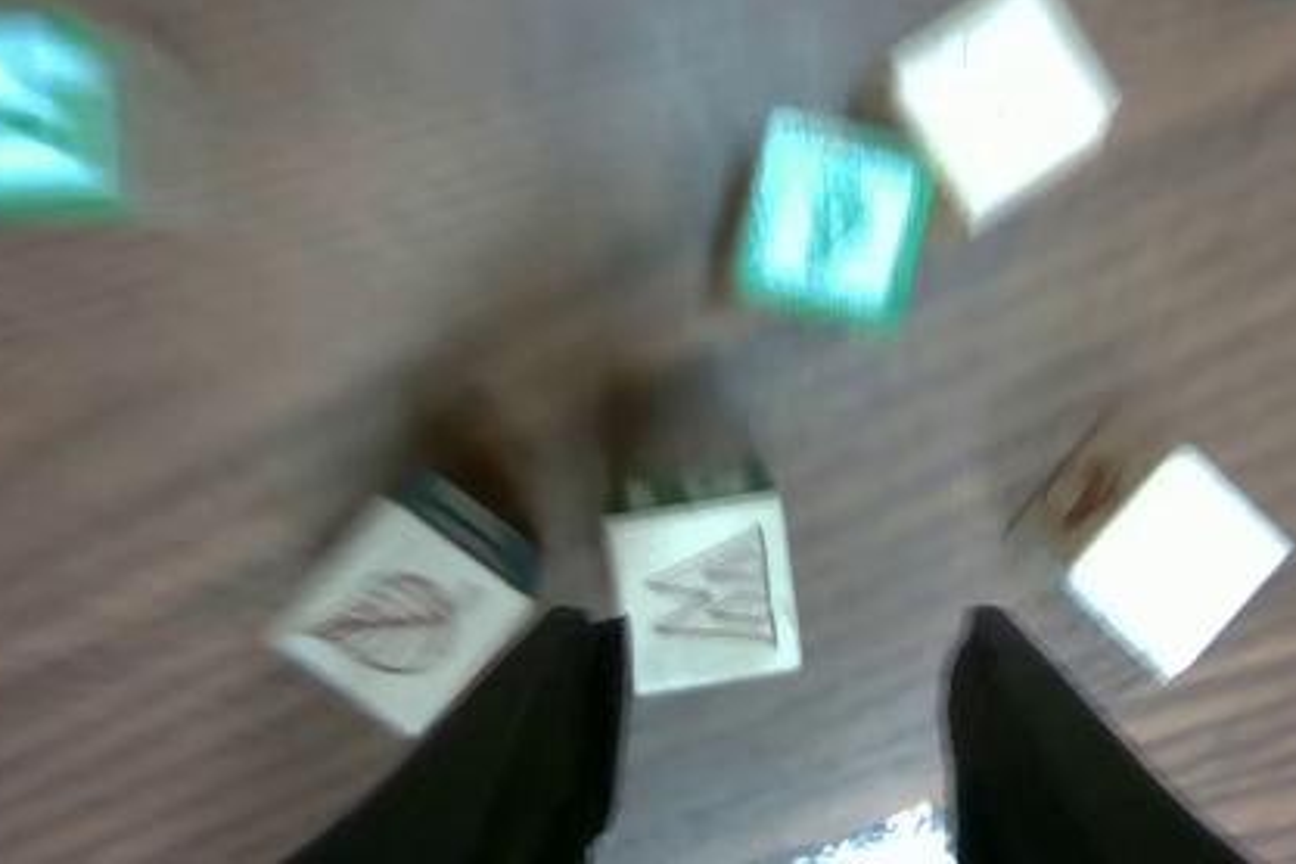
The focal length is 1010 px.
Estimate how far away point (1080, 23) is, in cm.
20.2
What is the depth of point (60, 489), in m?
0.19
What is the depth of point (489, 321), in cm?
19.3
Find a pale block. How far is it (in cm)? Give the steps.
Position in the image: (1002, 88)
Edges: (952, 13), (1055, 176)
Size in the image = √((1055 − 952)² + (176 − 13)²) = 193 px
Real size ≈ 3.3 cm
Depth = focal length × real size ÷ size in the image = 1010 × 3.3 ÷ 193 = 17.3 cm
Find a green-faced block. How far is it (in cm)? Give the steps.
Position in the image: (834, 222)
Edges: (814, 314), (856, 126)
Size in the image = √((856 − 814)² + (314 − 126)²) = 193 px
Real size ≈ 3.2 cm
Depth = focal length × real size ÷ size in the image = 1010 × 3.2 ÷ 193 = 16.7 cm
